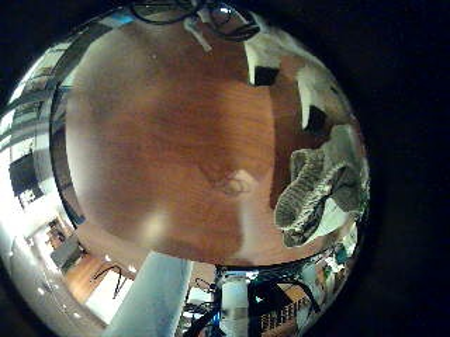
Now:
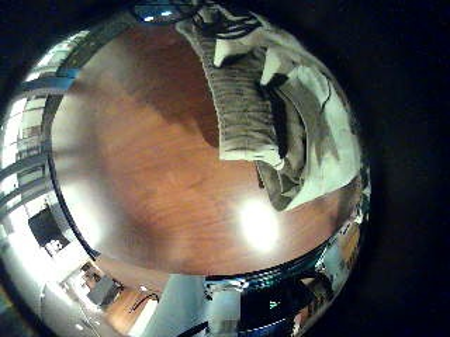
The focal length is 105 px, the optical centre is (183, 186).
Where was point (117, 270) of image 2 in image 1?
[91, 235]
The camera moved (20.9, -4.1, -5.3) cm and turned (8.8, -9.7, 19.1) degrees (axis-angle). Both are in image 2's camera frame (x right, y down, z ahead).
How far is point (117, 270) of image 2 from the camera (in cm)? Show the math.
Same point in image 1: (91, 235)
Lens distortion: too large to triangulate
Estimated depth ≈ 140.5 cm
